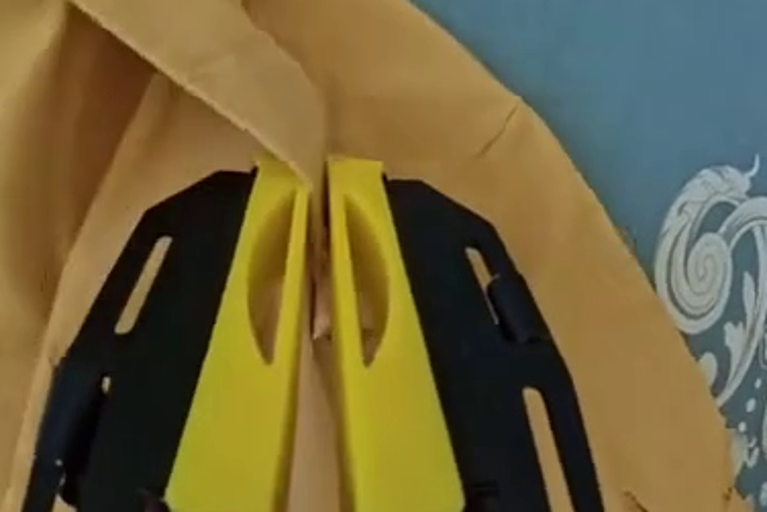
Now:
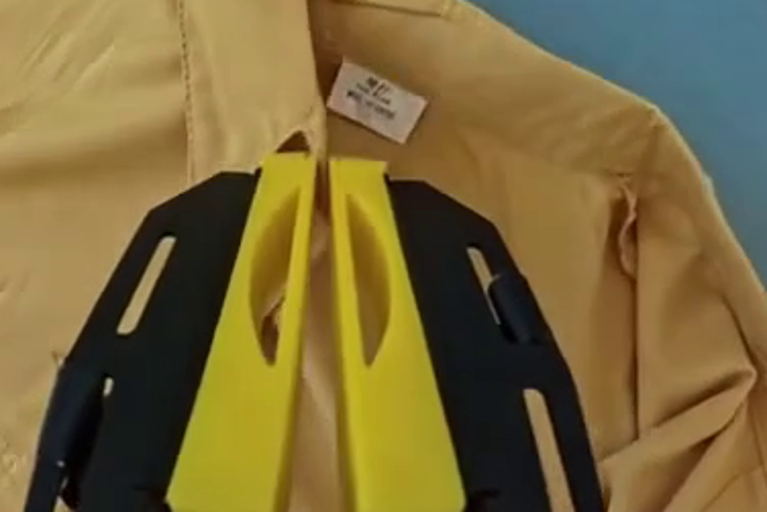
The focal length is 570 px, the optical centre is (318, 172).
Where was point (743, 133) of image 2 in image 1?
out of view
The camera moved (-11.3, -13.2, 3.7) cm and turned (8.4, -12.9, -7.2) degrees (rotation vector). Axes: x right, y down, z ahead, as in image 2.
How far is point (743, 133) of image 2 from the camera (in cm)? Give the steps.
Match in image 1: out of view, so can't triangulate
Estimated depth ≈ 24.8 cm
